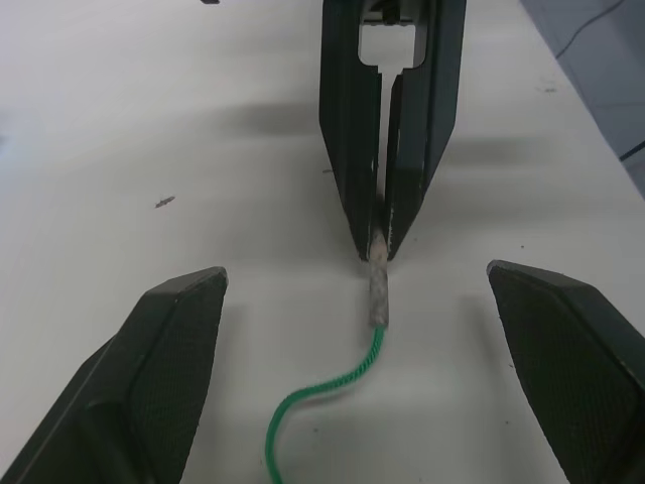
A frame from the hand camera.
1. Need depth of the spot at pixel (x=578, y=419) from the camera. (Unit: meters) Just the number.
0.067
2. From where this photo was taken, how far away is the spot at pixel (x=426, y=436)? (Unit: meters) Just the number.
0.098
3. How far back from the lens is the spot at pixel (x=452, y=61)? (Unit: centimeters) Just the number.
9.8
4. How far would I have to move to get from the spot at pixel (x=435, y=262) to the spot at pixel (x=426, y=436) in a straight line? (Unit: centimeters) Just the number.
4.9
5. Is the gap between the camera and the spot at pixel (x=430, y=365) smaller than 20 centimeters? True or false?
True
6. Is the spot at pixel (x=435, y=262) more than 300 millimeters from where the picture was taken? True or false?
False
